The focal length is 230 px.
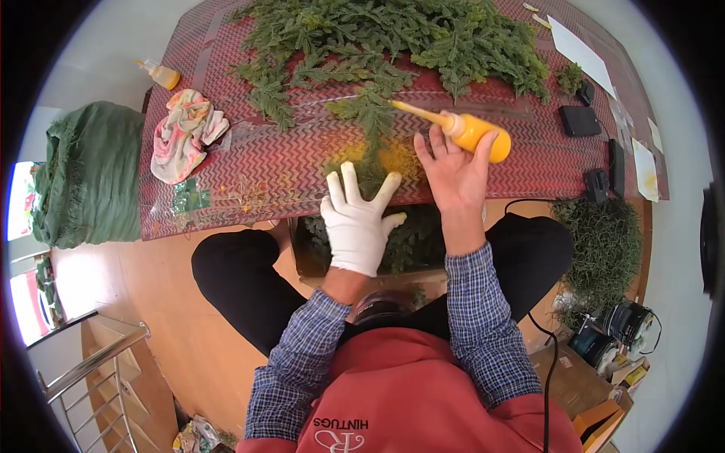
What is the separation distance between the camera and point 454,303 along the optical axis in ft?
1.019

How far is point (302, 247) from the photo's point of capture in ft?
1.998

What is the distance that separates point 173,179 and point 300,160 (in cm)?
34.0

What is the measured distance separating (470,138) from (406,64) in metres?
0.238

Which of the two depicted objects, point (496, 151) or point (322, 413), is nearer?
point (322, 413)

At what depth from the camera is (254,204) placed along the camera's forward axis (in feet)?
1.292

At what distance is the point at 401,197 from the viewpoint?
385 mm

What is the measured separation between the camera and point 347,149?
0.375 meters

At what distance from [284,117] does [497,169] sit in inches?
15.82

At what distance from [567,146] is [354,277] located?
56.1cm

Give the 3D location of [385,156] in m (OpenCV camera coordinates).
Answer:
(0.033, -0.140, 0.369)

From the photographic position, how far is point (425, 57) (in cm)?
29.6

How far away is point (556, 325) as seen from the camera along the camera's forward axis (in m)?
0.827

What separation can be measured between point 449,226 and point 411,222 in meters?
0.256

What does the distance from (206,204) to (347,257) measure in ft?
1.086

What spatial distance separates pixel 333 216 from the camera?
0.346 meters

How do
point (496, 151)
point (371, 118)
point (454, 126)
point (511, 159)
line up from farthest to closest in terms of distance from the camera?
point (511, 159) > point (371, 118) > point (496, 151) > point (454, 126)

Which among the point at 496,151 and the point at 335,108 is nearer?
the point at 496,151

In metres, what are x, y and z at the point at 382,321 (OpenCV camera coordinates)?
(0.043, 0.204, 0.557)

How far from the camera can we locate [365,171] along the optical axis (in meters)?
0.360

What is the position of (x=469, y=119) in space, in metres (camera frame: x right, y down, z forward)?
(0.128, -0.149, 0.239)

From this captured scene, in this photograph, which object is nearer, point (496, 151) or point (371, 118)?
point (496, 151)

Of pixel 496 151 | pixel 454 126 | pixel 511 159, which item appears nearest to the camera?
pixel 454 126
